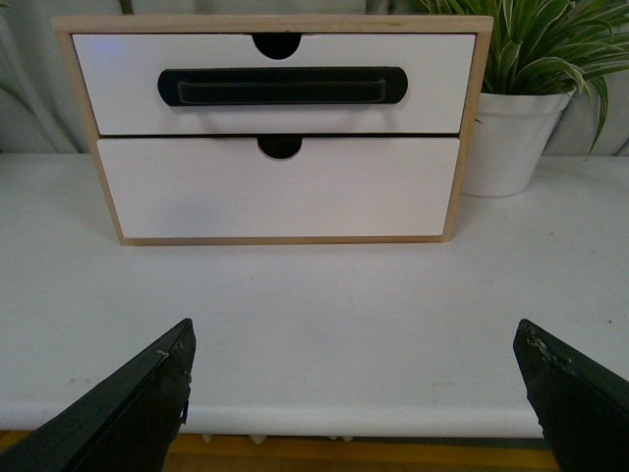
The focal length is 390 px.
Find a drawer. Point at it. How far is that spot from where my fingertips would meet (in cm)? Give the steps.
Where the fingertips would meet: at (345, 328), depth ≈ 10.0 cm
Drawer: at (123, 66), depth ≈ 31.1 cm
Forward = object depth - fingertip depth = 31.1 - 10.0 = 21.1 cm
Right of the fingertips ≈ -16.1 cm
Down from the fingertips ≈ -16.3 cm
Distance = √(forward² + right² + down²) = √(21.1² + (-16.1)² + (-16.3)²) = 31.1 cm
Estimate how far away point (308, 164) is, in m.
0.355
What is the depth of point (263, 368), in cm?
27.5
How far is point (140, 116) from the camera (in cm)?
33.1
